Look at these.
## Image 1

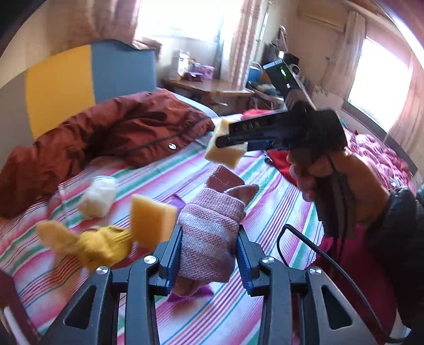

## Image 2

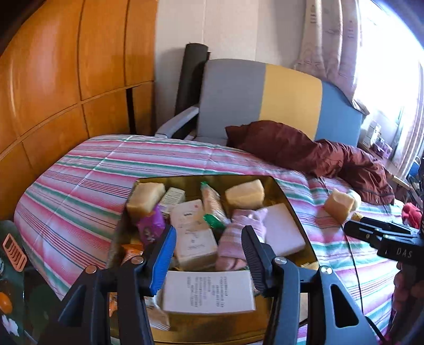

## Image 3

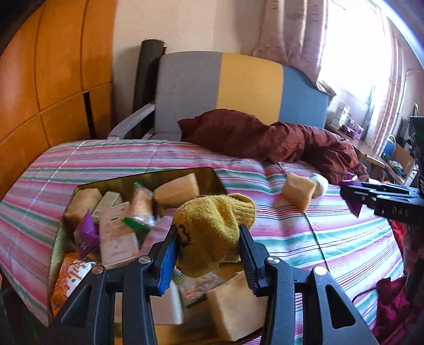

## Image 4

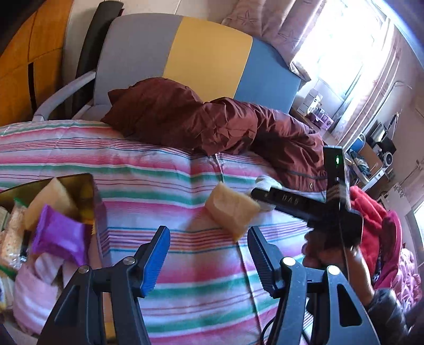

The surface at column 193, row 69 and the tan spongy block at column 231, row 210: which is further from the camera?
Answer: surface at column 193, row 69
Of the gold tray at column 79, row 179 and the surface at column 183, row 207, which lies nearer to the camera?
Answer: gold tray at column 79, row 179
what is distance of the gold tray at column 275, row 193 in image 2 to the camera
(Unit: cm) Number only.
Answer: 30.3
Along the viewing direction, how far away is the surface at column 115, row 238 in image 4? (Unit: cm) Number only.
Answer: 17.0
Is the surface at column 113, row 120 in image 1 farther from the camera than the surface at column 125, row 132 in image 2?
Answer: No
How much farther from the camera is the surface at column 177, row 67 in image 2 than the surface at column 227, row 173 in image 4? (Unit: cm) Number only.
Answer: 72.9
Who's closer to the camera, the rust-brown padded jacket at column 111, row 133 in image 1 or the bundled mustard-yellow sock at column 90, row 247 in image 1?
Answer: bundled mustard-yellow sock
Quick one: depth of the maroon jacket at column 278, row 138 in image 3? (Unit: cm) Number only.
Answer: 36.1
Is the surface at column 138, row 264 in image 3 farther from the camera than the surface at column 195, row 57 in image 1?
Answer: No
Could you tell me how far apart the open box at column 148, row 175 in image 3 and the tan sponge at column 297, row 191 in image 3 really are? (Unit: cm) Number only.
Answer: 28.0
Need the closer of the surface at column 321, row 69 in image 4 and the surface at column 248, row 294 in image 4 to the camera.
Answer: surface at column 248, row 294 in image 4
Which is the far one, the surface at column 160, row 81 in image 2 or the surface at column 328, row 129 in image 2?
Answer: surface at column 160, row 81 in image 2
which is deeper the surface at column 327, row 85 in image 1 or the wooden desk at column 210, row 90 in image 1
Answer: surface at column 327, row 85 in image 1
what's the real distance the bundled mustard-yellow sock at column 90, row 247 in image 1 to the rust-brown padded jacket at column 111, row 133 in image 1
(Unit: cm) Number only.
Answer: 26.4
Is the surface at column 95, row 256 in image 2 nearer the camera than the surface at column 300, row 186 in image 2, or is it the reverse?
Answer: surface at column 95, row 256 in image 2
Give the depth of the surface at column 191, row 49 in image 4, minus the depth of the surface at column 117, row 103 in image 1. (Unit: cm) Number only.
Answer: 26.2
